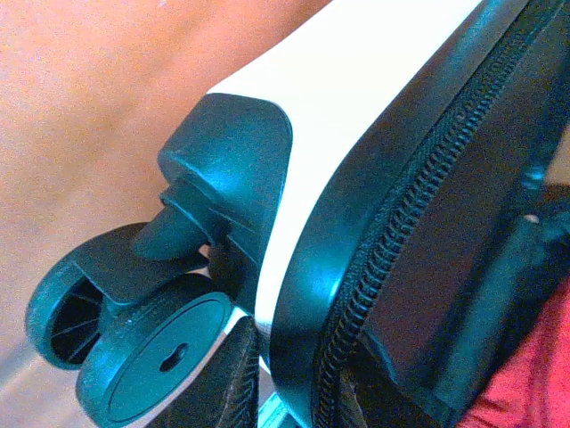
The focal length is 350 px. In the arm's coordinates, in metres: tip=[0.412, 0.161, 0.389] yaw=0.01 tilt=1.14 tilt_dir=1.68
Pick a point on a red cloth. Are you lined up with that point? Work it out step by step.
Red cloth: at (527, 394)
Going straight down, the gripper lands at: (291, 333)
Offset right in the picture ≈ 0.151 m
Offset up in the picture ≈ 0.029 m (measured in the arm's xy plane; from this camera angle, the point appears below the landing spot)
Picture right, in the arm's axes = (cos(yaw), sin(yaw)) = (cos(0.01), sin(0.01)) = (1.000, 0.010)
Picture up, in the arm's axes = (-sin(yaw), cos(yaw)) = (-0.010, 1.000)
Move = offset right × picture right + offset up × picture up = 0.151 × (1.000, 0.010) + 0.029 × (-0.010, 1.000) = (0.151, 0.031) m
Target = tip + move = (0.412, 0.161) + (0.151, 0.031) = (0.563, 0.192) m
Distance to move = √(0.151² + 0.031²) = 0.154 m
Lined up (within 0.02 m)? 0.154 ≥ 0.02, so no
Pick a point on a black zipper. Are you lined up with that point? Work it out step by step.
Black zipper: at (440, 151)
Going straight down, the gripper lands at: (291, 333)
Offset right in the picture ≈ 0.042 m
Offset up in the picture ≈ 0.028 m
Picture right, in the arm's axes = (cos(yaw), sin(yaw)) = (cos(0.01), sin(0.01)) = (1.000, 0.010)
Picture up, in the arm's axes = (-sin(yaw), cos(yaw)) = (-0.010, 1.000)
Move = offset right × picture right + offset up × picture up = 0.042 × (1.000, 0.010) + 0.028 × (-0.010, 1.000) = (0.042, 0.028) m
Target = tip + move = (0.412, 0.161) + (0.042, 0.028) = (0.454, 0.189) m
Distance to move = √(0.042² + 0.028²) = 0.050 m
Lined up (within 0.02 m)? 0.050 ≥ 0.02, so no
